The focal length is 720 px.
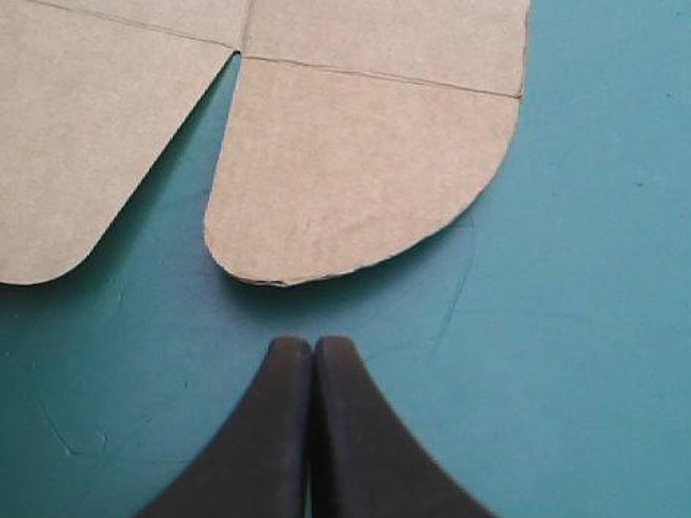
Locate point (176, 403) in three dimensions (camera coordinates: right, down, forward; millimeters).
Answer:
(-45, 39, 196)

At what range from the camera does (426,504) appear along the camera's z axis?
76mm

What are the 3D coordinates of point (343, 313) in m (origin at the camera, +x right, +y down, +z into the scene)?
(-0.001, 0.016, 0.209)

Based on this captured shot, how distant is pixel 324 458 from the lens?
9.5 cm

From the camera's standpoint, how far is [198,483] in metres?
0.078

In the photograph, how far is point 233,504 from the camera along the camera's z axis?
2.90 inches

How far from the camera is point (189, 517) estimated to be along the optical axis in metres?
0.071

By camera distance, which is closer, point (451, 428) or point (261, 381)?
point (261, 381)

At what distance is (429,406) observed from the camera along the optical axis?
204 mm

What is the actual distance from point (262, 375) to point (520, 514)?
0.391ft

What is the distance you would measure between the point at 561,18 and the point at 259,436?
0.664ft

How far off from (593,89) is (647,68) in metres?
0.021

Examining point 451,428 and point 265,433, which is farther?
point 451,428

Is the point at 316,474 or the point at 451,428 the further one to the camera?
the point at 451,428

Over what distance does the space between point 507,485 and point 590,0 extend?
0.163 metres

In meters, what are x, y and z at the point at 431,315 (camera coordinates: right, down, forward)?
(0.024, 0.016, 0.211)

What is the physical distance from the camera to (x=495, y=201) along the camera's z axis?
8.61 inches

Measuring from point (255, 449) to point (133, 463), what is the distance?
118 mm

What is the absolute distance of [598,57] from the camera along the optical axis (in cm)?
24.3

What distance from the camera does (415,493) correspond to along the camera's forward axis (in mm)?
78
